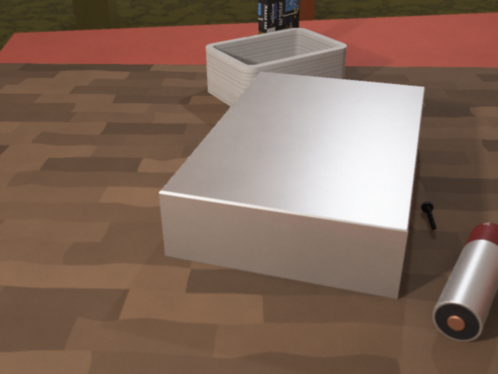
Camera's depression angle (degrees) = 31°
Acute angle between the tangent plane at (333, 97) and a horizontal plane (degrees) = 0°
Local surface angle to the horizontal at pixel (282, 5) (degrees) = 90°
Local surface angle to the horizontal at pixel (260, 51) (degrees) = 90°
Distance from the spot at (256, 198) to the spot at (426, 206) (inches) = 5 inches
